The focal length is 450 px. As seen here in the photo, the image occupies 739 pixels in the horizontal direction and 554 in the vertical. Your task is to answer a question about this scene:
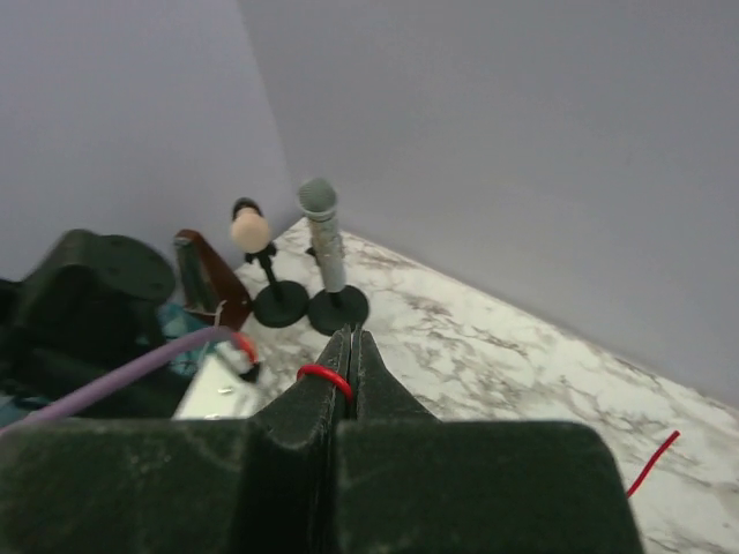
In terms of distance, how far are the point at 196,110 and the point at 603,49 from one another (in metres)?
0.63

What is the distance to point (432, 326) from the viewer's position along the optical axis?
0.80 metres

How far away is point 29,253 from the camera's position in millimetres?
658

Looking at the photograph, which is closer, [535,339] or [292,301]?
[535,339]

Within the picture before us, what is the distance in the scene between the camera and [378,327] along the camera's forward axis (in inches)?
31.71

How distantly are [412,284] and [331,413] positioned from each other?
0.79 meters

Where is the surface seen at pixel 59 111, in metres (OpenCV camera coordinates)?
(-0.435, -0.234, 0.622)

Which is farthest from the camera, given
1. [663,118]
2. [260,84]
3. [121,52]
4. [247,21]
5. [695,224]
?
[260,84]

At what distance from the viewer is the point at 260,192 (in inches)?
38.17

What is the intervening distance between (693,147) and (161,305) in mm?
530

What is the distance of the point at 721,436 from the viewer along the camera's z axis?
610 millimetres

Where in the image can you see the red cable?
(327, 376)

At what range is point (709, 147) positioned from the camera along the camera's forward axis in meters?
0.46

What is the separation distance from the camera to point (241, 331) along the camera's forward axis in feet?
2.73

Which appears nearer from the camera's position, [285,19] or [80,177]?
[80,177]

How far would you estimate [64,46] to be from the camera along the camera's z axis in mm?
598

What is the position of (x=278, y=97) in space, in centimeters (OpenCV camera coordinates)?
(-18.1, -35.1, 86.9)

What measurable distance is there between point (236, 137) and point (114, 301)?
2.209ft
